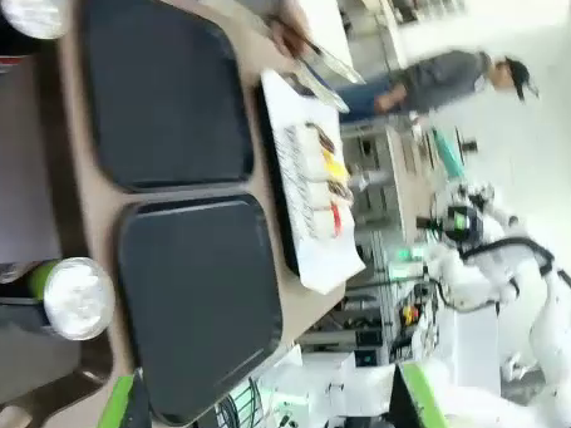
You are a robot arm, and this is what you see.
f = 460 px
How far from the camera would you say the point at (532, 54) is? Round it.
About 359 centimetres

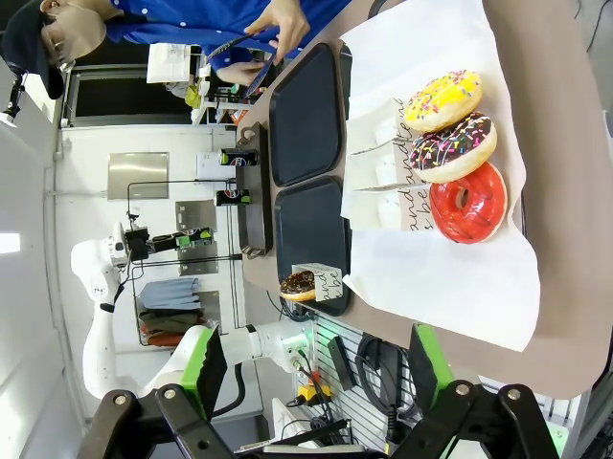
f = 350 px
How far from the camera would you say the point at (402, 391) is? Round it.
About 70 centimetres

